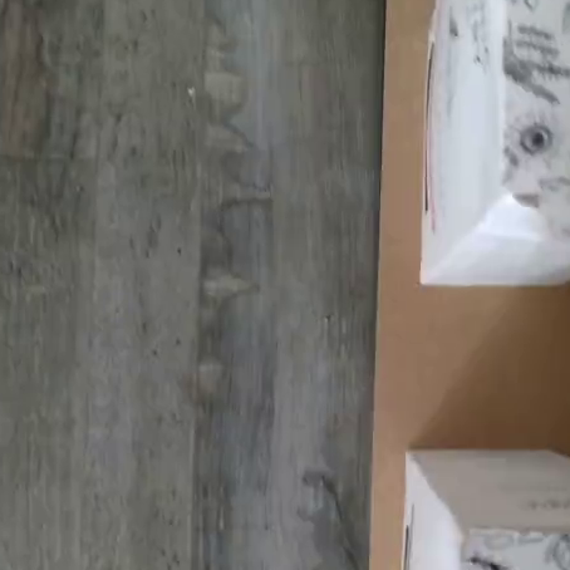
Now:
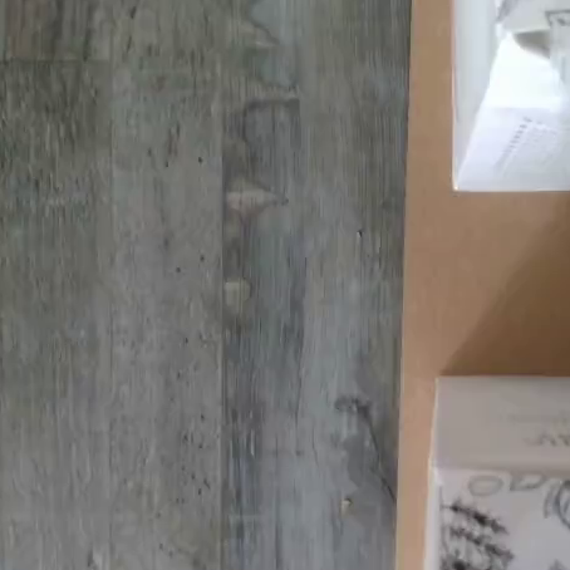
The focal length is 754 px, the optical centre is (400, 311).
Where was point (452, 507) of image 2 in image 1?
[471, 560]
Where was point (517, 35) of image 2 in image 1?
[516, 195]
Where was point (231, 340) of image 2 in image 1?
[204, 419]
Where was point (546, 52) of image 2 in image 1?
[536, 206]
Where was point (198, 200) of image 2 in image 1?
[176, 287]
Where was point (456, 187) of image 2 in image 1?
[423, 282]
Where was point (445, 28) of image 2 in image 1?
[412, 146]
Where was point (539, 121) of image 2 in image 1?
[515, 243]
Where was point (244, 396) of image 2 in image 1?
[215, 472]
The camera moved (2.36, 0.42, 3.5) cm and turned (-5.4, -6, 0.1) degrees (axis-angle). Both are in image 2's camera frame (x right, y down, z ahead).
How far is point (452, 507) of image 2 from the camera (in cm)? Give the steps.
Match in image 1: (471, 560)
Lens distortion: small
Corrected for the turn = (471, 560) rotated by (5.4, 6, -0.1) degrees = (549, 486)
Shift in x = 549 - 452 = 97 px
Pixels from centre = 549 - 400 = 149 px
Depth = (focal length * move right - pixels from centre * move ahead) / shift = (754 * 2.36 - 149 * 3.5) / 97 = (1779.44 - 521.5) / 97 = 1257.94 / 97 = 13.0 cm
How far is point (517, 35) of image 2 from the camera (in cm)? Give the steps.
Match in image 1: (516, 195)
Lens distortion: small
Corrected for the turn = (516, 195) rotated by (5.4, 6, -0.1) degrees = (601, 117)
Shift in x = 601 - 517 = 84 px
Pixels from centre = 601 - 400 = 201 px
Depth = (focal length * move right - pixels from centre * move ahead) / shift = (754 * 2.36 - 201 * 3.5) / 84 = (1779.44 - 703.5) / 84 = 1075.94 / 84 = 12.8 cm
